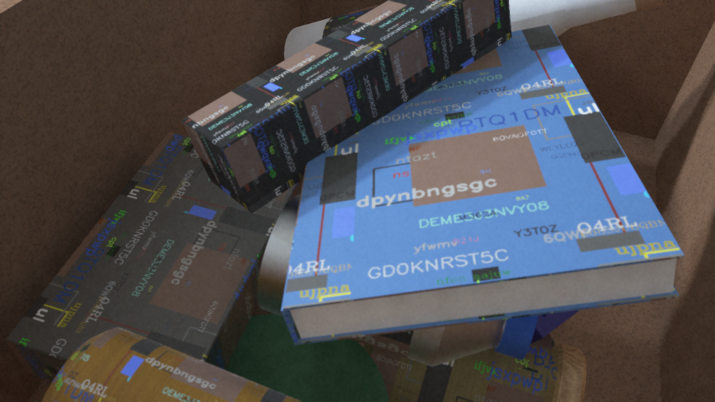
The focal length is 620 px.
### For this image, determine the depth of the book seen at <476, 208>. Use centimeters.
25.0

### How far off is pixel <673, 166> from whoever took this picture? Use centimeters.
52.4

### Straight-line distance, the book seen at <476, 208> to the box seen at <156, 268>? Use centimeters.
19.0

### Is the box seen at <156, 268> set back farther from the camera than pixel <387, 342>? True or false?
true

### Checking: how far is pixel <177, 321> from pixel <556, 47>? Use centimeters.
25.3

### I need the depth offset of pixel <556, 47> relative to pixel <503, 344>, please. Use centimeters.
5.1

